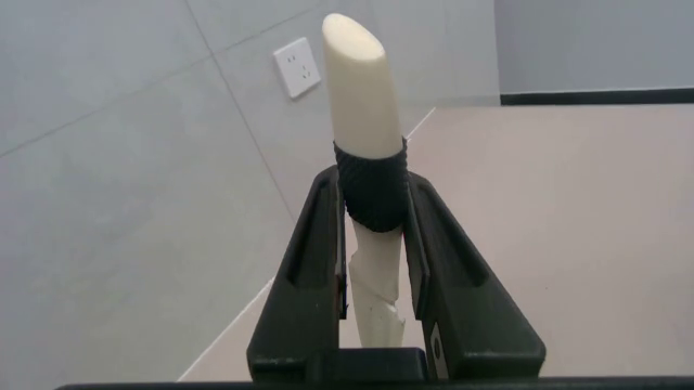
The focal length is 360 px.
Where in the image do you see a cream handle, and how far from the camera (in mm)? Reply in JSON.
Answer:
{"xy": [358, 76], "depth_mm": 81}

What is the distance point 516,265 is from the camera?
0.558m

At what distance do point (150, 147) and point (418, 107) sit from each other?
751 mm

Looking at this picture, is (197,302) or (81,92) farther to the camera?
(197,302)

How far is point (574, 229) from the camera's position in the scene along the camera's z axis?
0.585 metres

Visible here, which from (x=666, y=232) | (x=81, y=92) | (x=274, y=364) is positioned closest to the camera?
(x=274, y=364)

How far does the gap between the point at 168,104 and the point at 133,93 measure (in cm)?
4.5

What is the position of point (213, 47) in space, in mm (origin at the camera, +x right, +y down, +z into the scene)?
(-197, -229, 528)

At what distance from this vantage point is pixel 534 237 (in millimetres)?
594

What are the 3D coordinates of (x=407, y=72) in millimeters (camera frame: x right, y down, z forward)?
(169, -344, 954)

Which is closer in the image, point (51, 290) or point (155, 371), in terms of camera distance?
point (51, 290)

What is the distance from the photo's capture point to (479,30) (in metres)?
1.266

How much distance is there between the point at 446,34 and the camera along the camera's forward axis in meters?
1.087

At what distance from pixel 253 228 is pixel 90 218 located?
25.1 cm

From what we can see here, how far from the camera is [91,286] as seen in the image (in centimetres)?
45.1

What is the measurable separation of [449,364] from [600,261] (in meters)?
0.588

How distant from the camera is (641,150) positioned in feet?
2.294

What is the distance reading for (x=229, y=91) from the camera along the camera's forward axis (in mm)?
559
